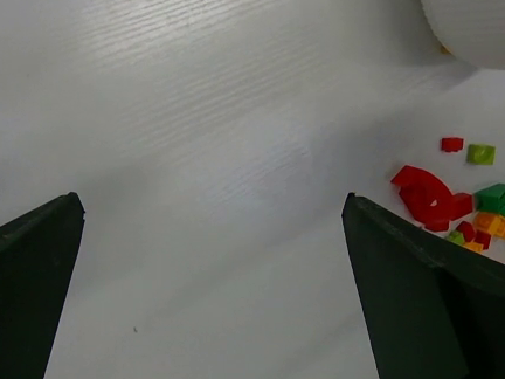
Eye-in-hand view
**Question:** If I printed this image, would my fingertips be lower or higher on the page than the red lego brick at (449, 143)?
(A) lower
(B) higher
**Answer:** A

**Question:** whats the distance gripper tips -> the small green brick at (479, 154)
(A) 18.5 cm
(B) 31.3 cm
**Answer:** B

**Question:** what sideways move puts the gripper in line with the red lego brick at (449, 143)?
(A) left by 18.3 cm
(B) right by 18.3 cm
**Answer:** B

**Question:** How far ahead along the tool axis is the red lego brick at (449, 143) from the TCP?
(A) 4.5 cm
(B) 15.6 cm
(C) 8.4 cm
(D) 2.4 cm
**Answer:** B

